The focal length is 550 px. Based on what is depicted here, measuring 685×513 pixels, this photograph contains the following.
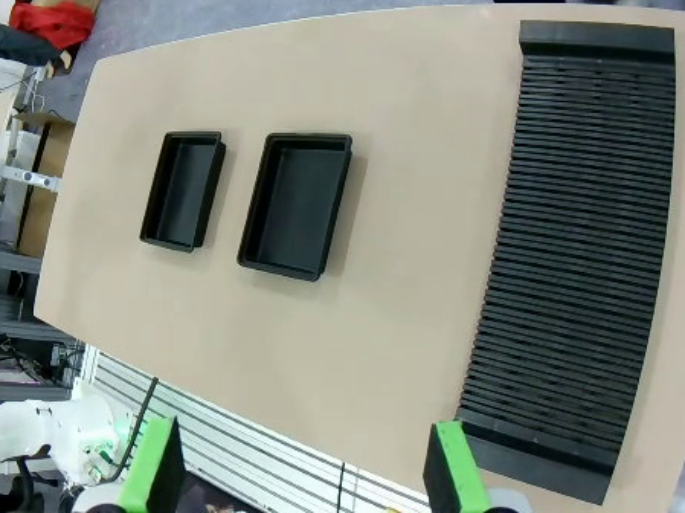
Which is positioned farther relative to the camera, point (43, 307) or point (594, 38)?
point (43, 307)

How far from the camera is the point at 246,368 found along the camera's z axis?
2.408ft

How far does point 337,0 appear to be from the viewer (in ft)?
6.211

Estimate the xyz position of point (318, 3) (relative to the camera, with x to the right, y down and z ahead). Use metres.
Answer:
(-0.078, -0.969, 1.942)

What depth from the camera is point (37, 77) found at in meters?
3.075

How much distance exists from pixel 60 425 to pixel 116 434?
12.8 centimetres

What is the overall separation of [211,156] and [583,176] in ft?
1.836

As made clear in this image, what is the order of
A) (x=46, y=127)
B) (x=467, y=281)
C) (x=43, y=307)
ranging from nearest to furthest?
(x=467, y=281) → (x=43, y=307) → (x=46, y=127)

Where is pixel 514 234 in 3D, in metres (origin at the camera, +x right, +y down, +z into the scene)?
(0.181, -0.024, 0.554)

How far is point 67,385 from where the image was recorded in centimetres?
219.6

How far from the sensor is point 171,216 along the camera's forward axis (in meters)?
0.866

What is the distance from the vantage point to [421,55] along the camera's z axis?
0.675 meters

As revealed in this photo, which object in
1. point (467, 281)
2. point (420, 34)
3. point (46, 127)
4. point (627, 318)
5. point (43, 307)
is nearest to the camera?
point (627, 318)

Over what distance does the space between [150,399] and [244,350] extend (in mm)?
345

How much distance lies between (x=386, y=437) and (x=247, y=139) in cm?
47.6

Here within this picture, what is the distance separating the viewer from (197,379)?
2.556 ft

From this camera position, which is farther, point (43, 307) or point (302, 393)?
point (43, 307)

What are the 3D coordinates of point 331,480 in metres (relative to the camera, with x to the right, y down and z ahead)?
(-0.012, 0.339, 0.782)

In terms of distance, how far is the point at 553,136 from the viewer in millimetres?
548

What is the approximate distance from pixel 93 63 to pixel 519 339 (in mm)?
2969

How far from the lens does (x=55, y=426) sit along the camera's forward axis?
950 mm

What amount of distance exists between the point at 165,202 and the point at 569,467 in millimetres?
723

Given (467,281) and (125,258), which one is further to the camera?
(125,258)
